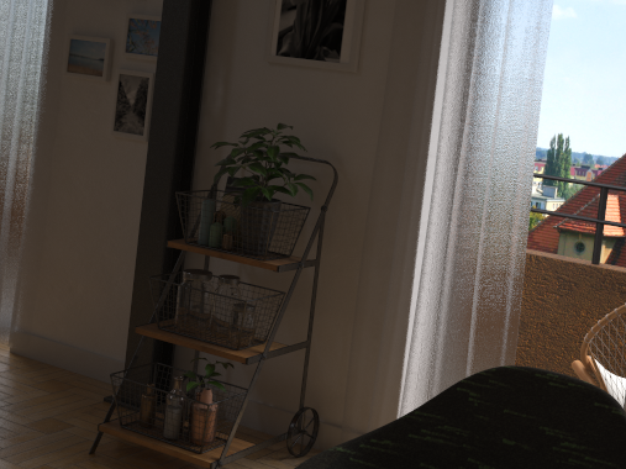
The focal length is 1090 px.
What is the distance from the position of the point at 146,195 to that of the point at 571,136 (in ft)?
5.50

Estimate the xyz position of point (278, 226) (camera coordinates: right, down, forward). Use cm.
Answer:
(-13, -3, 426)

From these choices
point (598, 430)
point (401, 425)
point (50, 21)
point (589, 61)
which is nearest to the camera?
point (598, 430)

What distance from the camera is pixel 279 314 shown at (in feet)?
12.7

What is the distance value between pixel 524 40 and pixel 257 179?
107 centimetres

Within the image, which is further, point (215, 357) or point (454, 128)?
point (215, 357)

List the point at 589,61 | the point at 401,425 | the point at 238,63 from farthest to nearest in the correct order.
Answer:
the point at 238,63 → the point at 589,61 → the point at 401,425

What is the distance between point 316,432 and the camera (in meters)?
4.18

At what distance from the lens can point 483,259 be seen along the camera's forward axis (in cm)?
368

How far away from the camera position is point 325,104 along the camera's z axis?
4100 mm

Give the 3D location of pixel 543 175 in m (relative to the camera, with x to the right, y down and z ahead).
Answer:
(0.83, -0.21, 3.89)

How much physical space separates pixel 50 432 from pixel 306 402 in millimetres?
929

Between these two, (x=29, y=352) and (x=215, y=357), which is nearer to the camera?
(x=215, y=357)

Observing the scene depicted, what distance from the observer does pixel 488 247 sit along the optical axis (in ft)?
12.1

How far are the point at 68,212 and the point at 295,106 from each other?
4.14 feet

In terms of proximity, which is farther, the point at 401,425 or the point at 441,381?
the point at 441,381

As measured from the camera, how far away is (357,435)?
4.06m

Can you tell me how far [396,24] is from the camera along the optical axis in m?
3.85

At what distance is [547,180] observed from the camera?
12.7 feet

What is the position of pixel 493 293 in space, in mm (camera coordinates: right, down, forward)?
(612, 199, 3716)

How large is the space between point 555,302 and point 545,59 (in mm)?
894

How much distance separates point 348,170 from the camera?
13.3 feet

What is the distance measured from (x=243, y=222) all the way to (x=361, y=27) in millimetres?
829
